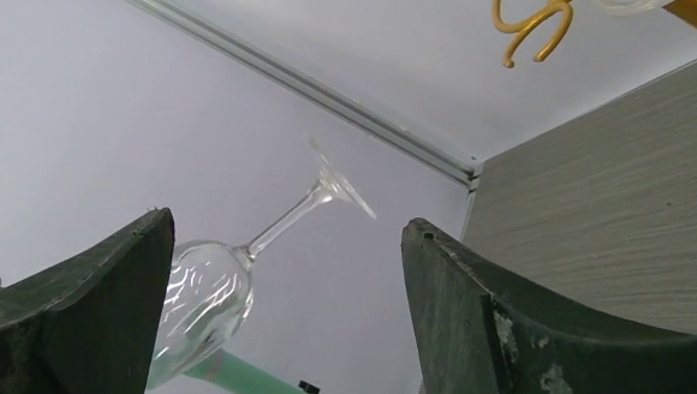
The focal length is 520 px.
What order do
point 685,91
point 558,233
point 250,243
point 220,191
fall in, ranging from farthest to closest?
point 220,191 > point 250,243 > point 558,233 > point 685,91

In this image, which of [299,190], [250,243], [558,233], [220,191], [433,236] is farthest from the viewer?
[299,190]

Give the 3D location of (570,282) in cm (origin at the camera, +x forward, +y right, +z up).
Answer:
(63.3, 25.4, -9.8)

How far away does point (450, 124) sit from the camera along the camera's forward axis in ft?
2.988

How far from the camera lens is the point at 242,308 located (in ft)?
1.070

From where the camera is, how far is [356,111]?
94.3 cm

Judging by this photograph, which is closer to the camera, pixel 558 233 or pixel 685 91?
pixel 685 91

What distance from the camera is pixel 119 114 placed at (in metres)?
0.784

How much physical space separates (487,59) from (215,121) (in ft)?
1.431

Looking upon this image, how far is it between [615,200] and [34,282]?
653mm

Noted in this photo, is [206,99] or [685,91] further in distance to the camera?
[206,99]

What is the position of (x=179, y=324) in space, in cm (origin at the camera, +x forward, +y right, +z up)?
(31.4, -10.4, -7.9)

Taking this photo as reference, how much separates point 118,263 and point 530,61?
0.719 metres

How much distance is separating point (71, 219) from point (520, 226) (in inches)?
25.56

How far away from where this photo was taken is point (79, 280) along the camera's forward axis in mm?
90

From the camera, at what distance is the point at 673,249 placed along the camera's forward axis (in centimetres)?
53.4

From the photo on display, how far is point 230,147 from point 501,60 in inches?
17.26

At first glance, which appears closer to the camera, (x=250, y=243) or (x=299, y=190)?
(x=250, y=243)

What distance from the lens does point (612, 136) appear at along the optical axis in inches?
27.03

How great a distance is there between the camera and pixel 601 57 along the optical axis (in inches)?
26.93

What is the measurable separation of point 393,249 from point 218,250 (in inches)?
25.22

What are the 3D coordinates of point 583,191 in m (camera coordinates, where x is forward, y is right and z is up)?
(0.686, 0.294, 0.008)

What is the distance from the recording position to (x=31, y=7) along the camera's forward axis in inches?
30.02
